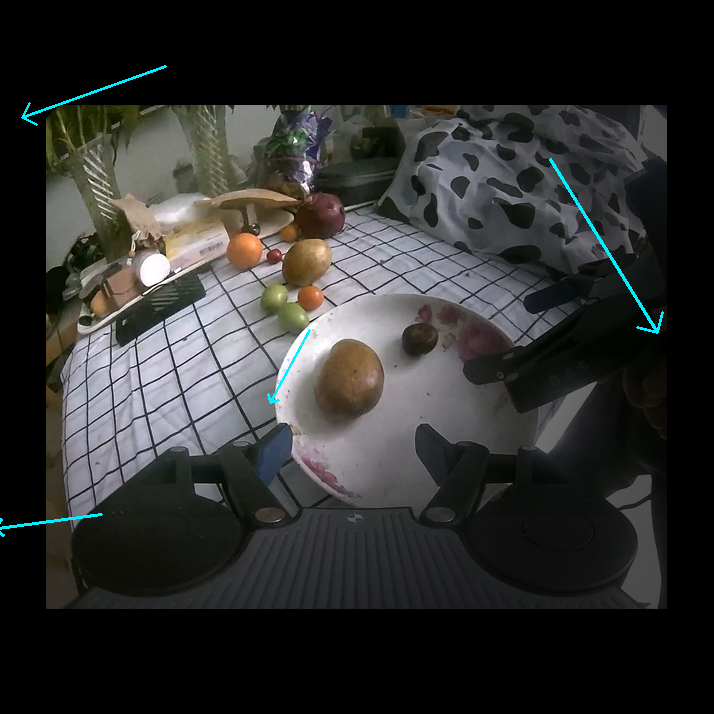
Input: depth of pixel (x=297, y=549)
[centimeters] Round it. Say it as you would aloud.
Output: five centimetres
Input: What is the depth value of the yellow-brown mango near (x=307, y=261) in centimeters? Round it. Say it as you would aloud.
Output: thirty-one centimetres
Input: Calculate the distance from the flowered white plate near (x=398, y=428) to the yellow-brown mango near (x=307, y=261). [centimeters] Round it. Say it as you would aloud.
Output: twenty-one centimetres
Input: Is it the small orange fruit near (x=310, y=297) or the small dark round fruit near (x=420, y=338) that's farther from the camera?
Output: the small orange fruit
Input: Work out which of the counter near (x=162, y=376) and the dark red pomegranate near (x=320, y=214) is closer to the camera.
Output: the counter
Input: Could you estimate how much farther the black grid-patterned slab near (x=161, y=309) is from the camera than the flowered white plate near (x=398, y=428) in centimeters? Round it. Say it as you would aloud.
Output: eleven centimetres
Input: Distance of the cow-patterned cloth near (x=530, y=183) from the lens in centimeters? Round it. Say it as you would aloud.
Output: forty-one centimetres
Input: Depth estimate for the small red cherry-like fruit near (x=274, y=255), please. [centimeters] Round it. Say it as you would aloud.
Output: thirty-eight centimetres
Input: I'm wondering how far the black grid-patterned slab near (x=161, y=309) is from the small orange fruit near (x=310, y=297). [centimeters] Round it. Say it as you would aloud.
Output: twenty-one centimetres
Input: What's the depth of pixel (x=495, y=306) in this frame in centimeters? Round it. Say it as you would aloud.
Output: thirty-one centimetres
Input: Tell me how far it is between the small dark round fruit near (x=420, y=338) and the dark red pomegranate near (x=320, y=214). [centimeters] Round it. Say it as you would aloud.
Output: twenty-six centimetres
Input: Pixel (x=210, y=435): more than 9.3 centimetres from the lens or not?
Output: yes
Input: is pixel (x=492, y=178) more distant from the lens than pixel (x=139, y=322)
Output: yes
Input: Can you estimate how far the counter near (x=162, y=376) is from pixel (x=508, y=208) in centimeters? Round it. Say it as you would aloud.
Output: fifty-one centimetres
